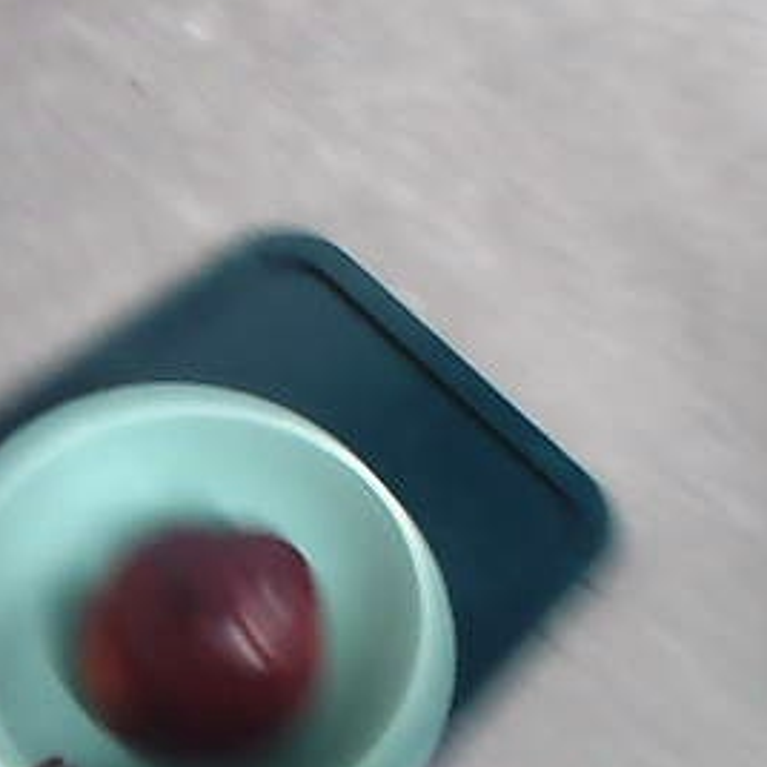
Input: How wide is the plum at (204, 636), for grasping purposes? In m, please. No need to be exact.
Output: around 0.06 m
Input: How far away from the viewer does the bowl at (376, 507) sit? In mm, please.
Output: around 353 mm
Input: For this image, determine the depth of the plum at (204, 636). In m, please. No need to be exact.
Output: around 0.32 m
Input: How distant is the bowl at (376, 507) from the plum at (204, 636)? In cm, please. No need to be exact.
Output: around 6 cm
